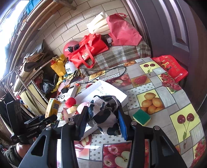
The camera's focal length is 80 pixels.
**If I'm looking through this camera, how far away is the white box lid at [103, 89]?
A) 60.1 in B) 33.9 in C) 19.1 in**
C

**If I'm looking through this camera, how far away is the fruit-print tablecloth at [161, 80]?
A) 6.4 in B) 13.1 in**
B

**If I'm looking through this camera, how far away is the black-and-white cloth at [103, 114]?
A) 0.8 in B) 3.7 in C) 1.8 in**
B

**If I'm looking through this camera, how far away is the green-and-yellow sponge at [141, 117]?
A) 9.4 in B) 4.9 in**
A

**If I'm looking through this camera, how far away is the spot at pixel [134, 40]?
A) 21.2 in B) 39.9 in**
A

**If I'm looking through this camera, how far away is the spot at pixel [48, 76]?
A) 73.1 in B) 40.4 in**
B

